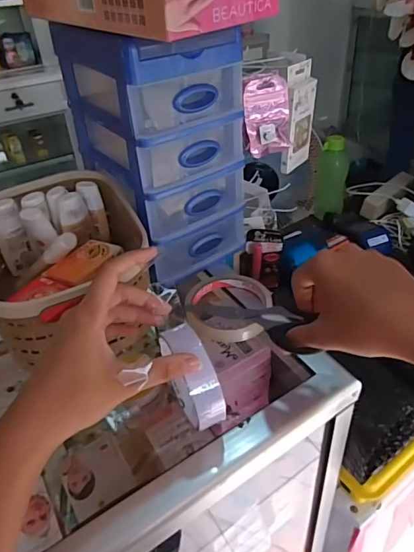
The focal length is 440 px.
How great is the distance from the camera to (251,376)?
0.516 metres

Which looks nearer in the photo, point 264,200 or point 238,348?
point 238,348

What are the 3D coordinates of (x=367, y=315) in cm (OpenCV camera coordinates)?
(10.2, 2.5, 27.9)

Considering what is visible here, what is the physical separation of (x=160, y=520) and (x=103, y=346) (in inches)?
5.49

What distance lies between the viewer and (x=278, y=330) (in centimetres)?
35.1

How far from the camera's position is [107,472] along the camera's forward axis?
0.547m

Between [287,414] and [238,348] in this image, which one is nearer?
[287,414]

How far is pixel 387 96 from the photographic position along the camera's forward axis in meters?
2.237

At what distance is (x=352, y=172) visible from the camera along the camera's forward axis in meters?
2.691

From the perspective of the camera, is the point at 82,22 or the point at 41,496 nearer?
the point at 82,22

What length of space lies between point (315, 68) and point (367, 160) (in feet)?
2.159

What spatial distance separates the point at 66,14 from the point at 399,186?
0.891 metres

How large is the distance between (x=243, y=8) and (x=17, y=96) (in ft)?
4.500

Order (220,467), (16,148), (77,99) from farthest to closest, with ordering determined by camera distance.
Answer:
(16,148) → (77,99) → (220,467)

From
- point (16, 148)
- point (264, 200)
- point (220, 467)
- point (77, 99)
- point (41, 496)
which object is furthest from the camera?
point (16, 148)

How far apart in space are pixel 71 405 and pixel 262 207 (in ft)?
1.593

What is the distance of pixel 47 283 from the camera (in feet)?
1.408

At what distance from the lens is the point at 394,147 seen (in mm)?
2273

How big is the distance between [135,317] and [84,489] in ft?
0.930

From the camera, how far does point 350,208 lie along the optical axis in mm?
1016

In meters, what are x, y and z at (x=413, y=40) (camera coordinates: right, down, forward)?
(0.431, -0.490, 0.860)

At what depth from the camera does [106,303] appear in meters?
0.313

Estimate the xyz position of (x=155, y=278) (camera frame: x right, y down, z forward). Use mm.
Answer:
(-58, 2, 500)
